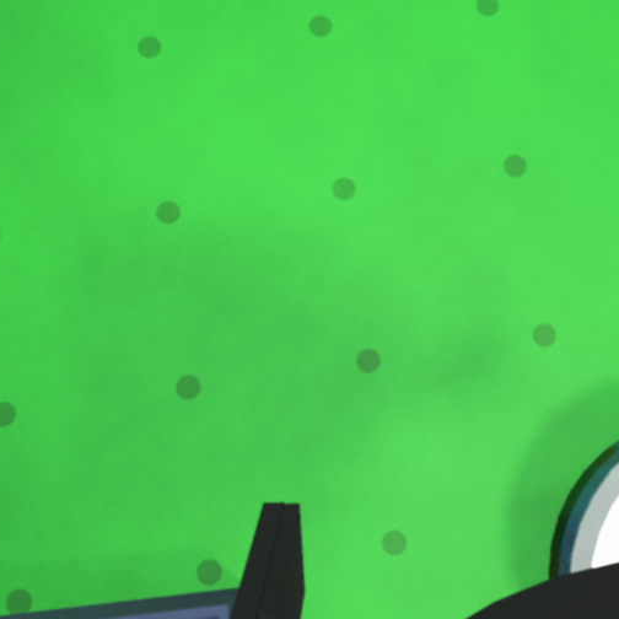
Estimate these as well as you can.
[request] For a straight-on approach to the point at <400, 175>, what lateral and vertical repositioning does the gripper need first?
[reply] Slide 0.024 m left and 0.034 m up.
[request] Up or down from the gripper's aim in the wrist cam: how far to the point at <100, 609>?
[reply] Moving 0.064 m down aligns it.
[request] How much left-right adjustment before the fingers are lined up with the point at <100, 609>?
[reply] 0.101 m left, roughly.
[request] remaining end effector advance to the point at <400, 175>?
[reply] Around 0.134 m to go.
